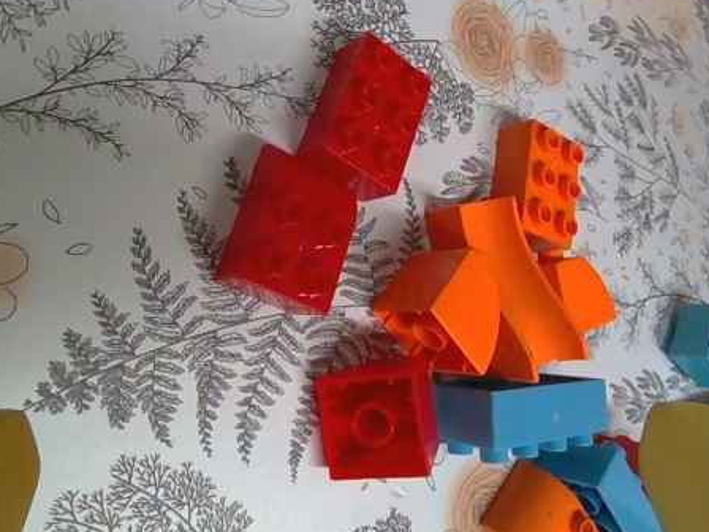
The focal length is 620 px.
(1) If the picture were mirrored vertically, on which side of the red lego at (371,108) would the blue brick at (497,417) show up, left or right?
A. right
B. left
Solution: A
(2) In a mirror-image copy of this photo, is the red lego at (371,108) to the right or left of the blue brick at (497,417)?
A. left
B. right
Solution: B
